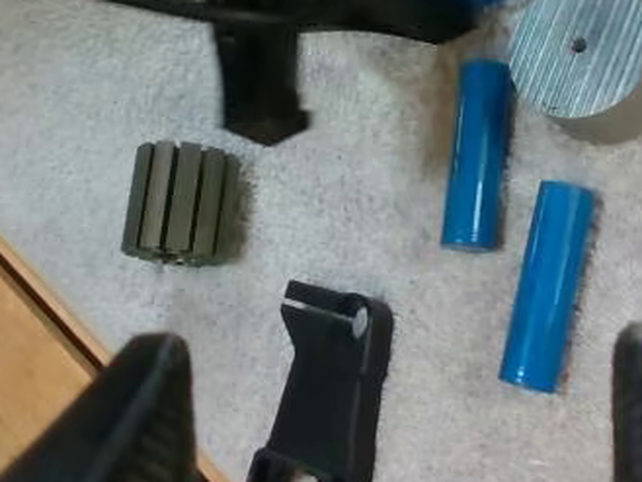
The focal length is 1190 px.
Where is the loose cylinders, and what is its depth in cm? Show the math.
Location: (475, 155)
Edge pixels: (469, 248), (489, 60)
Size in pixels = √((489 − 469)² + (248 − 60)²) = 189 px
True size ≈ 6.3 cm
Distance = focal length × true size ÷ size in pixels = 1190 × 6.3 ÷ 189 = 39.7 cm
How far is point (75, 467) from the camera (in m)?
0.085
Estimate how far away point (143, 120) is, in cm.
50.3
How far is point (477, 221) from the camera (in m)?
0.384
